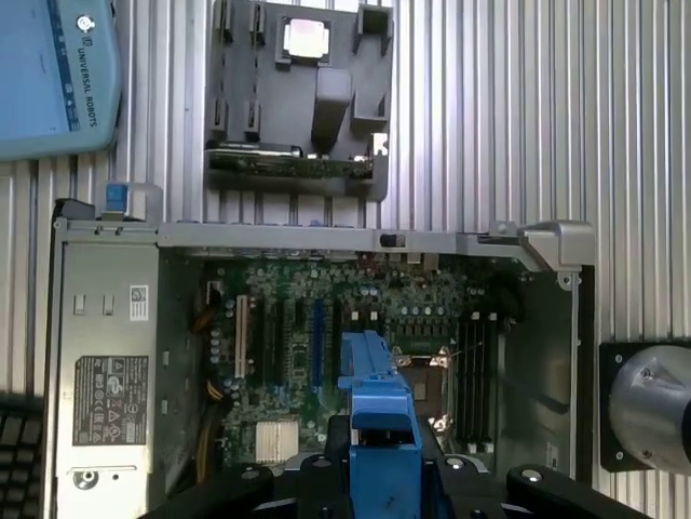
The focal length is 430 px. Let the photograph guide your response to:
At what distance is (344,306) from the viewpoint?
0.470 meters

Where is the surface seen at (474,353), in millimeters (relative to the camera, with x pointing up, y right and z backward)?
(-101, 148, -484)

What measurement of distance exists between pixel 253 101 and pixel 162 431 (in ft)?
1.110

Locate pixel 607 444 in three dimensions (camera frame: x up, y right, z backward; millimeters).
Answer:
(-225, 327, -523)

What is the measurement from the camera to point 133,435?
0.306 meters

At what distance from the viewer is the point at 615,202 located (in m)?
0.530

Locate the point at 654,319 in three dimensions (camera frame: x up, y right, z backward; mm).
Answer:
(-70, 394, -534)

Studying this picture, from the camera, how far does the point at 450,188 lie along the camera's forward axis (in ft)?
1.660

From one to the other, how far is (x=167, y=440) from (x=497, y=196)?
1.417ft

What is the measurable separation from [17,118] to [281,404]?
15.87 inches

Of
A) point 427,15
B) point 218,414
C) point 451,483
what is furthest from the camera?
point 427,15

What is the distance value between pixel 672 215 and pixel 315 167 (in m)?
0.464

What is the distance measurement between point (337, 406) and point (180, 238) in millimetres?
261

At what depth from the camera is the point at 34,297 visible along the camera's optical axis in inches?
18.08

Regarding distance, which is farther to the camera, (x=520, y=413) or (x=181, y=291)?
(x=520, y=413)

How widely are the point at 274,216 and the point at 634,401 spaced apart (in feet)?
1.554

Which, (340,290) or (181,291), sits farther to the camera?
(340,290)

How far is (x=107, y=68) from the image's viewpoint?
1.403 ft

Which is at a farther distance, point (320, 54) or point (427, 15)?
point (427, 15)

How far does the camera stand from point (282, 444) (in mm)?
455

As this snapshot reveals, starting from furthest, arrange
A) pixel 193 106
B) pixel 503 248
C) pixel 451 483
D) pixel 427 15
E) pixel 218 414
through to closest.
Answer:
1. pixel 427 15
2. pixel 193 106
3. pixel 218 414
4. pixel 503 248
5. pixel 451 483

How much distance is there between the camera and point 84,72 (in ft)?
1.403

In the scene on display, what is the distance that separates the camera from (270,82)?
18.60 inches
